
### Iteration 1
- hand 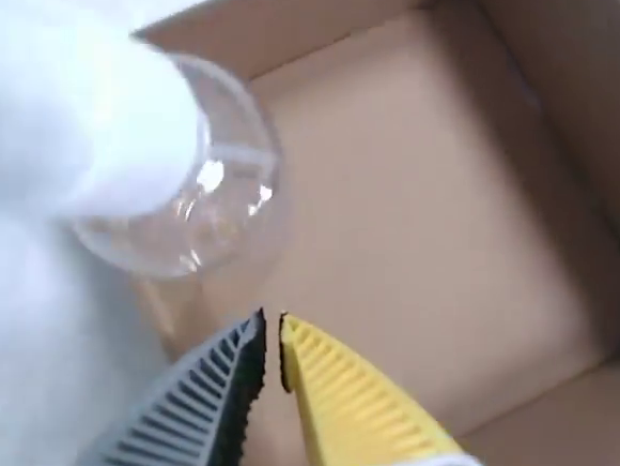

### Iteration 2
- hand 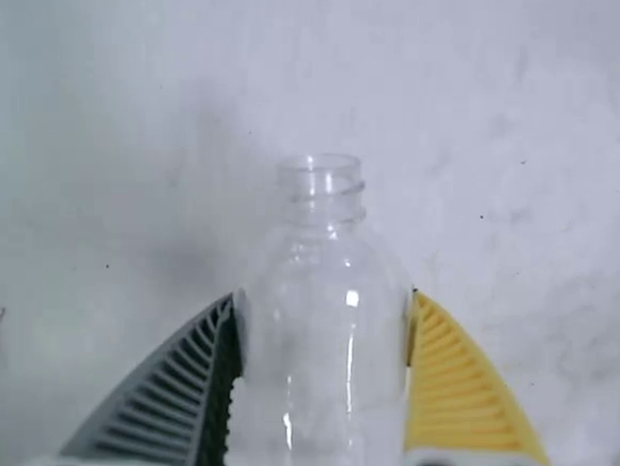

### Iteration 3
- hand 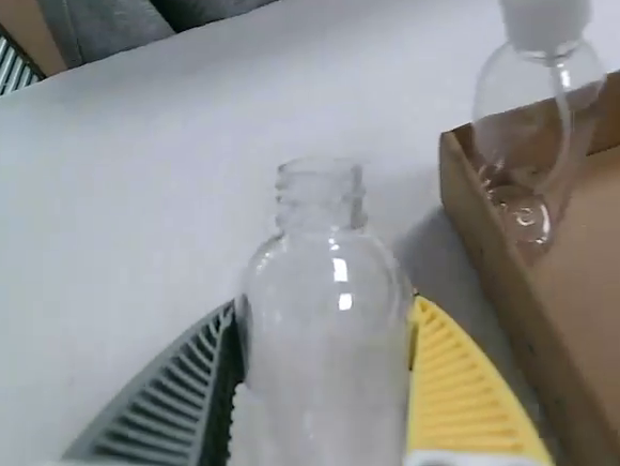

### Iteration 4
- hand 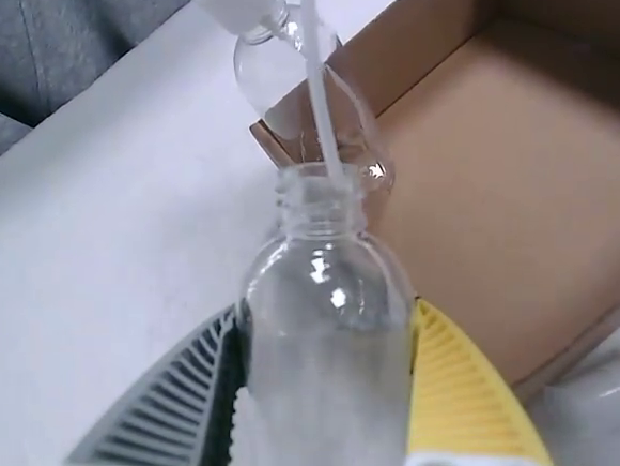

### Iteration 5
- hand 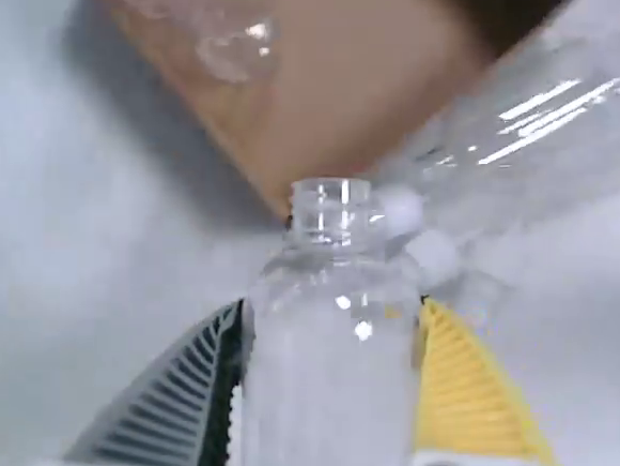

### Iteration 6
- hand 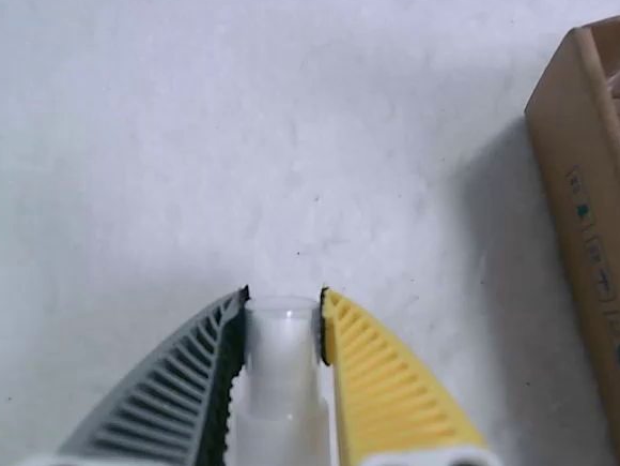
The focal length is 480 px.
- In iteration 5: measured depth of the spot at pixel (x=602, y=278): 22 cm
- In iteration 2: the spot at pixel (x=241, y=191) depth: 17 cm
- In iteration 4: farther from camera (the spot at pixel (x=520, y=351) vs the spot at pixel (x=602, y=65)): the spot at pixel (x=602, y=65)
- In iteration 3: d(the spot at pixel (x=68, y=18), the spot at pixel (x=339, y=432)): 39 cm
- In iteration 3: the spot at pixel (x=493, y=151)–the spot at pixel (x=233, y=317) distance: 12 cm
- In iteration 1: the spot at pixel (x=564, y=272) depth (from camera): 19 cm
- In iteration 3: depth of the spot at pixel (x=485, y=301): 22 cm
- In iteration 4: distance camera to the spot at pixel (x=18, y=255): 32 cm
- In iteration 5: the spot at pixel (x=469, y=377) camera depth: 10 cm
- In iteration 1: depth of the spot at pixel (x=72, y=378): 17 cm
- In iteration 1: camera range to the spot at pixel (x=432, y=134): 19 cm
